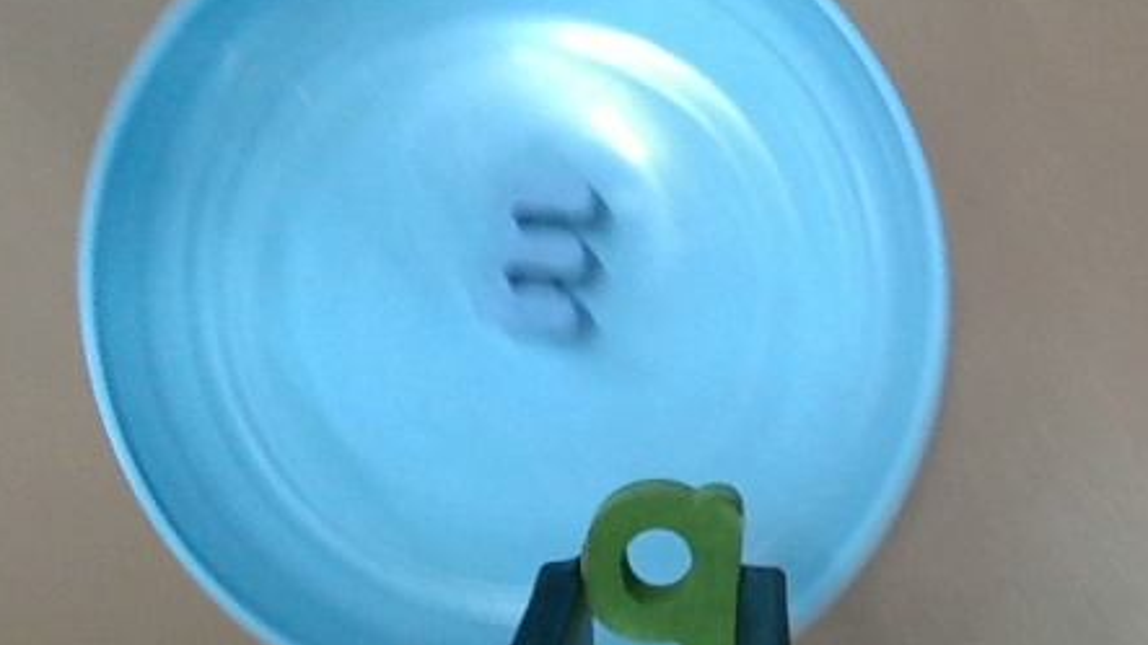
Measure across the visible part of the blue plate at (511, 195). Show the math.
Physical size ≈ 19.8 cm
Edges: (87, 339), (927, 180)
Apparent size = √((927 − 87)² + (339 − 180)²) = 855 px
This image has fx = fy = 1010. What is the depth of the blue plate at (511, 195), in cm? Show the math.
Distance from the camera = focal length × physical size / apparent size = 1010 × 19.8 / 855 = 23.4 cm
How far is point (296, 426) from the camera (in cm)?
25.2
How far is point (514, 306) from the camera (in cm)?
23.6
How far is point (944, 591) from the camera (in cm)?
25.8
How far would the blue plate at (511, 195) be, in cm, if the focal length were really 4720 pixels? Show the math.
Distance from the camera = focal length × physical size / apparent size = 4720 × 19.8 / 855 = 109.3 cm
